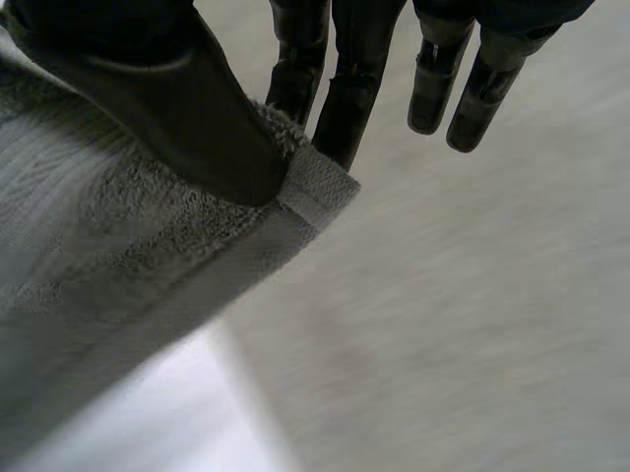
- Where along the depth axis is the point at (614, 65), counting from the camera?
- 48.6 cm
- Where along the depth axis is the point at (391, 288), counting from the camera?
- 54.3 cm
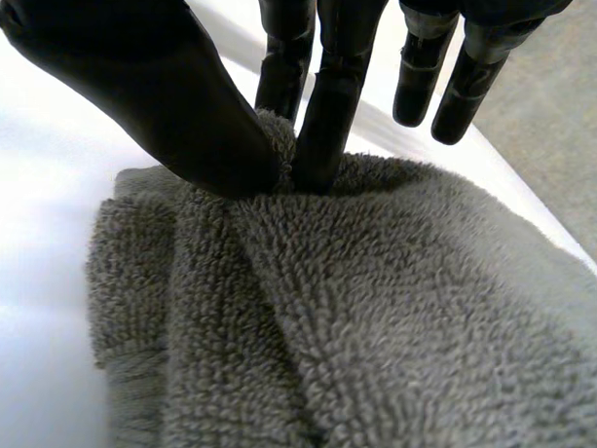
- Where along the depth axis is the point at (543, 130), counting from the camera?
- 71.3 cm
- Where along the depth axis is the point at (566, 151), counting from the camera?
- 68.2 cm
